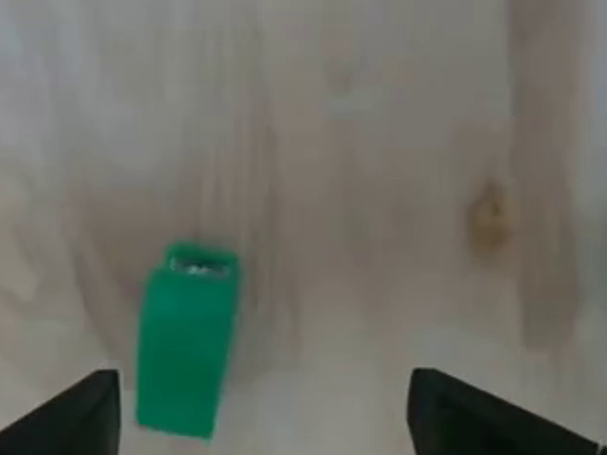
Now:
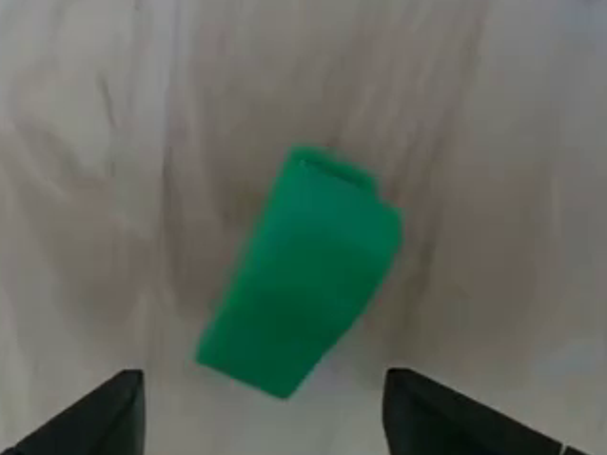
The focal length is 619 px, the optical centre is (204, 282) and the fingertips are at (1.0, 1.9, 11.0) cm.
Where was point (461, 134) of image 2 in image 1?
[285, 204]
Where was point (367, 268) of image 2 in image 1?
[227, 326]
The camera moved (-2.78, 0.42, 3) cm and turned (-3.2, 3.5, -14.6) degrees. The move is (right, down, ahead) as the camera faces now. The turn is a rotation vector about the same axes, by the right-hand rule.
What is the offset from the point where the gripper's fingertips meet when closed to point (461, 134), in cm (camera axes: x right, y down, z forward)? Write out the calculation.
In image 1: (285, 204)
Lens distortion: small
Without the rotation = (285, 204) rotated by (3.2, -3.5, 14.6) degrees = (269, 188)
Parallax in x = 269 - 461 = -192 px
Pixels from centre = 269 - 204 = 65 px
Depth = (focal length × move right - pixels from centre × move ahead) / parallax = (619 × (-2.78) - 65 × 3) / (-192) = (-1720.82 - 195) / (-192) = -1915.82 / (-192) = 10.0 cm
Right of the camera = (x - centre x) × depth / focal length = (461 - 204) × 10.0 / 619 = 4.2 cm
Down from the camera = (y - centre y) × depth / focal length = (134 - 282) × 10.0 / 619 = -2.4 cm
From the fingertips = (right, down, depth) - fingertips = (4.2, -2.4, 10.0) - (1.0, 1.9, 11.0) = (3.2, -4.3, -1.0) cm
Between the fingers? no
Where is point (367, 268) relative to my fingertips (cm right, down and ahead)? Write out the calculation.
In image 1: (227, 326)
Lens distortion: small
Without the rotation = (227, 326) rotated by (3.2, -3.5, 14.6) degrees = (182, 291)
Parallax in x = 182 - 367 = -185 px
Pixels from centre = 182 - 204 = -22 px
Depth = (focal length × move right - pixels from centre × move ahead) / parallax = (619 × (-2.78) - (-22) × 3) / (-185) = (-1720.82 - (-66)) / (-185) = -1654.82 / (-185) = 8.9 cm
Right of the camera = (x - centre x) × depth / focal length = (367 - 204) × 8.9 / 619 = 2.3 cm
Down from the camera = (y - centre y) × depth / focal length = (268 - 282) × 8.9 / 619 = -0.2 cm
From the fingertips = (right, down, depth) - fingertips = (2.3, -0.2, 8.9) - (1.0, 1.9, 11.0) = (1.3, -2.1, -2.1) cm
Between the fingers? no
